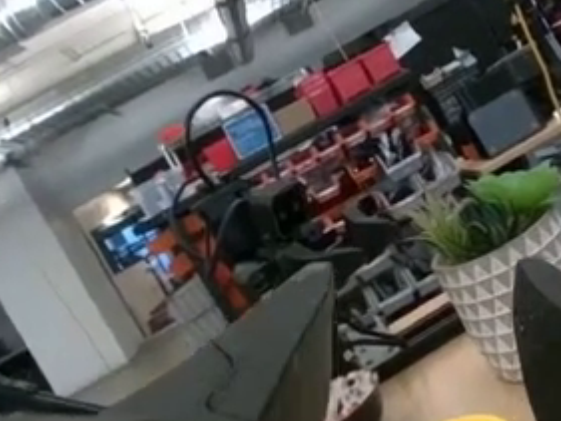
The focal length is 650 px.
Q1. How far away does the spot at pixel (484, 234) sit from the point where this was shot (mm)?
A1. 550

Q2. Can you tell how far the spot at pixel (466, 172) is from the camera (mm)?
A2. 2281

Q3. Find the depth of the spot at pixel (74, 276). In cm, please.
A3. 508.9

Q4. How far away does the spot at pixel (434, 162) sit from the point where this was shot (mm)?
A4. 2321

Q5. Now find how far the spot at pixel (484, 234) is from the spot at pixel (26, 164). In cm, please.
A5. 501.0

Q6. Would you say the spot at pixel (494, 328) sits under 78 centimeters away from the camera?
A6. Yes

